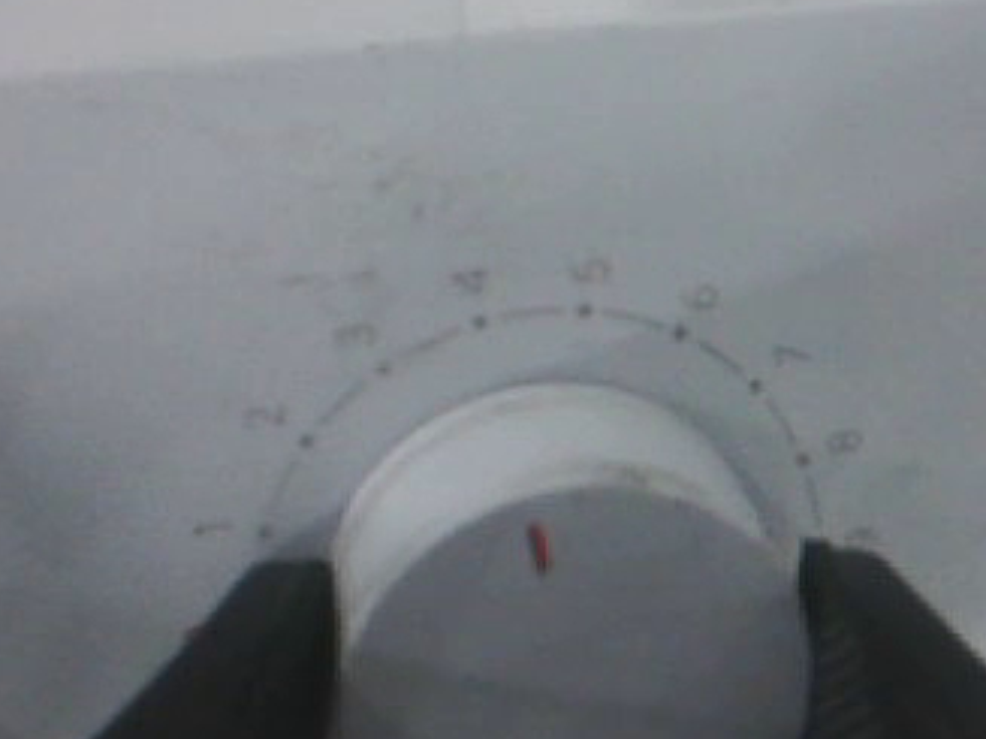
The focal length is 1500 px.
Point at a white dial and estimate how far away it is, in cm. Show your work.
Position in the image: (562, 662)
Endpoints: (339, 642), (806, 642)
Span in the image = 806 - 339 = 467 px
True span ≈ 3.5 cm
Distance = focal length × true span / span in the image = 1500 × 3.5 / 467 = 11.2 cm
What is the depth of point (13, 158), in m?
0.11
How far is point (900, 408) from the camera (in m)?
0.13
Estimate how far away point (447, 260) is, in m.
0.12
